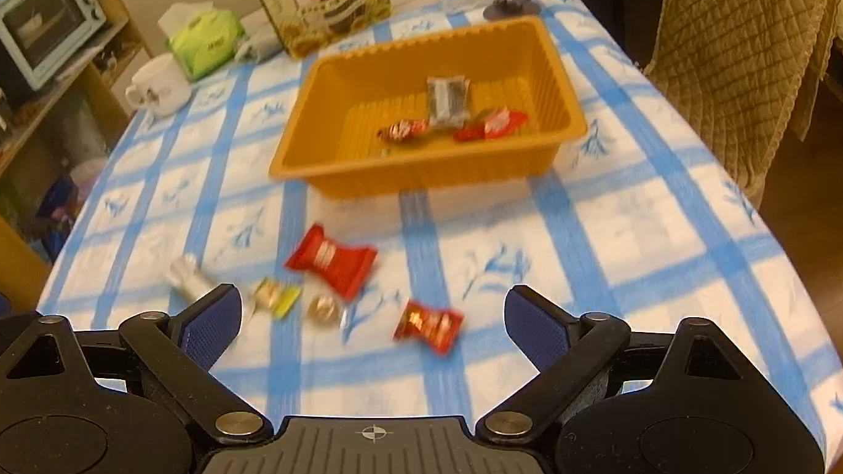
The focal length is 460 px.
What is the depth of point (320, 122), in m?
0.495
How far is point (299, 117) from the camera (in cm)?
46.2
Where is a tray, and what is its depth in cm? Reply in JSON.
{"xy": [352, 94], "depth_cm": 55.5}
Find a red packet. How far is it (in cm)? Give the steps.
Location: (345, 267)
Edge pixels: (301, 241), (366, 277)
Size in the image = √((366 - 301)² + (277 - 241)²) = 74 px
Physical size ≈ 6.4 cm
Distance = focal length · physical size / size in the image = 460 · 6.4 / 74 = 39.8 cm
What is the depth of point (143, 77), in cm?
69.1
